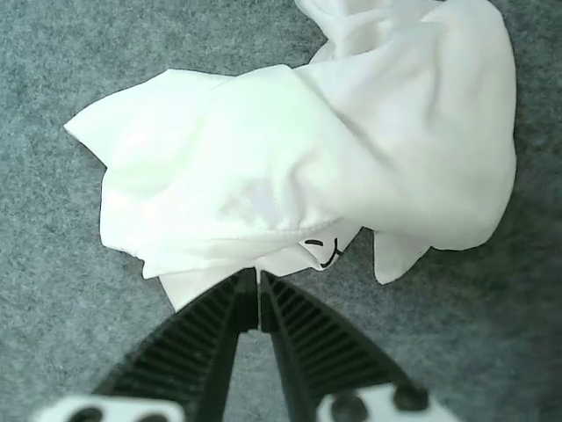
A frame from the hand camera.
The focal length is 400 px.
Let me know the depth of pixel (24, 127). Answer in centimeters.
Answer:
26.4
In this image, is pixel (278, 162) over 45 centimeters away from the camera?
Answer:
no
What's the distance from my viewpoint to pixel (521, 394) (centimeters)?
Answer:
20.5
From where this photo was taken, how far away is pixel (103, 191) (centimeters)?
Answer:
23.4
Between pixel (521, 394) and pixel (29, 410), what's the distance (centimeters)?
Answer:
29.1
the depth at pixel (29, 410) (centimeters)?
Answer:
25.2
